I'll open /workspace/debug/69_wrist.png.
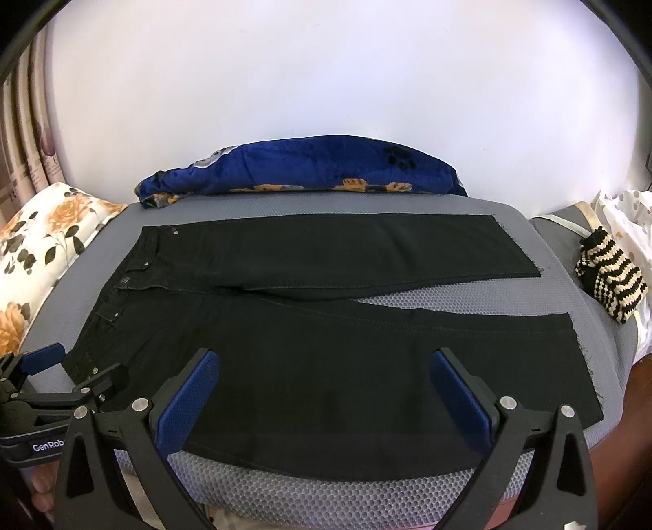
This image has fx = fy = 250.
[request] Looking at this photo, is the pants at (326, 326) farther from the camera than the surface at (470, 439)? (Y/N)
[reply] Y
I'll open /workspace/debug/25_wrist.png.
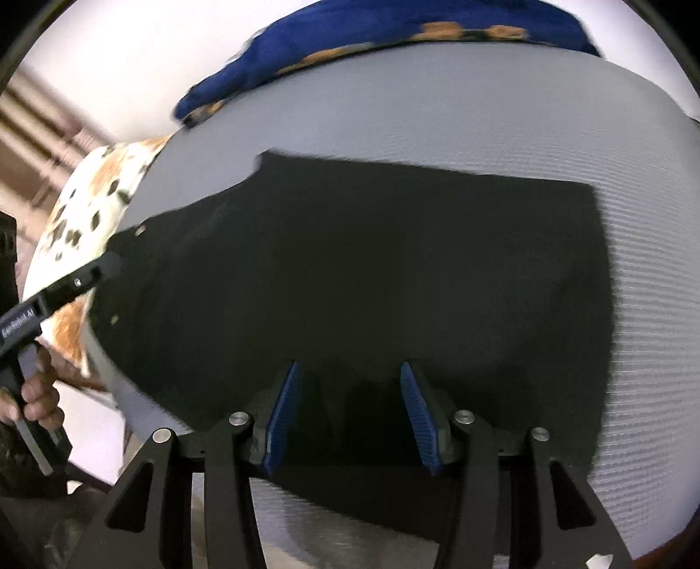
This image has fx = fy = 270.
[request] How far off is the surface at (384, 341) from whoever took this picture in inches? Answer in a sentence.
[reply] The surface at (384, 341) has a depth from the camera of 5.0 in.
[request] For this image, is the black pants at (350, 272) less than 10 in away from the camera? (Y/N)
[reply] Y
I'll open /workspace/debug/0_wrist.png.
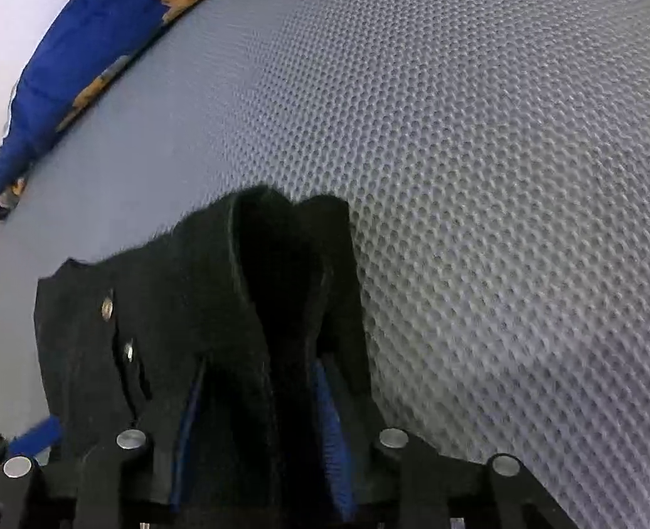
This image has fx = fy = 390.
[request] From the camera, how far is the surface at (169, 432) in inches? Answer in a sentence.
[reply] The surface at (169, 432) is at a depth of 3.0 in.
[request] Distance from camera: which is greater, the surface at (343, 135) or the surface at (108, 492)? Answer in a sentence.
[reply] For the surface at (343, 135) versus the surface at (108, 492), the deeper object is the surface at (343, 135).
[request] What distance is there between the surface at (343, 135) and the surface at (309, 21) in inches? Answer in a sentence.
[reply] The distance of the surface at (343, 135) from the surface at (309, 21) is about 4.3 in.
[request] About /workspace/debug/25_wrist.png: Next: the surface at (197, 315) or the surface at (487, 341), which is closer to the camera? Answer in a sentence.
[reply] Between the surface at (197, 315) and the surface at (487, 341), the lens is nearest to the surface at (487, 341).
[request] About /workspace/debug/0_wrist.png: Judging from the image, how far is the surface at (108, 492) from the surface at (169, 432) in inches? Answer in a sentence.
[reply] A string stretched from the surface at (108, 492) to the surface at (169, 432) would measure 0.9 in.
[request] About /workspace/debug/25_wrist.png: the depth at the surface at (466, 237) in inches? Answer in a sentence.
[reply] The surface at (466, 237) is at a depth of 5.3 in.
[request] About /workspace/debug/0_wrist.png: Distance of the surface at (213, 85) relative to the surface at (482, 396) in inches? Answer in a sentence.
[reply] Measured in 3D, the distance from the surface at (482, 396) to the surface at (213, 85) is 10.3 in.
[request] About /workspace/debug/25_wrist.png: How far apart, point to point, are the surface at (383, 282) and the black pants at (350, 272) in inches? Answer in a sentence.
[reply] The estimated distance from the black pants at (350, 272) to the surface at (383, 282) is 0.8 in.
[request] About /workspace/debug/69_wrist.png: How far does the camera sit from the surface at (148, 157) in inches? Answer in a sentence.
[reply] The depth of the surface at (148, 157) is 21.5 in.
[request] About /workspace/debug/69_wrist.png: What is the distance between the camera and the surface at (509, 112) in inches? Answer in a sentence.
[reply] From the lens, the surface at (509, 112) is about 15.8 in away.
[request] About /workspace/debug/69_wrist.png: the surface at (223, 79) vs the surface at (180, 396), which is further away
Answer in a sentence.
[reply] Given the surface at (223, 79) and the surface at (180, 396), the farther one from the lens is the surface at (223, 79).
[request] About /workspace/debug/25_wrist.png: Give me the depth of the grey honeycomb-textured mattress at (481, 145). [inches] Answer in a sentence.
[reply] The camera sees the grey honeycomb-textured mattress at (481, 145) at a depth of 6.1 in.
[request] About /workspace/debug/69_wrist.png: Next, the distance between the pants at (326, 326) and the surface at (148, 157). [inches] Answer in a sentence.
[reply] The distance separating the pants at (326, 326) and the surface at (148, 157) is roughly 28.4 in.
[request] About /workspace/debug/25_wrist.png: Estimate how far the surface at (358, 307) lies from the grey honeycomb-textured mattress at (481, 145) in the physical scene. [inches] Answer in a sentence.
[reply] The 3D distance between the grey honeycomb-textured mattress at (481, 145) and the surface at (358, 307) comes to 5.7 in.
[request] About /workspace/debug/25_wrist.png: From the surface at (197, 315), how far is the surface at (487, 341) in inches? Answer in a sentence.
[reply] Measured point to point, the surface at (197, 315) and the surface at (487, 341) are 7.4 in apart.
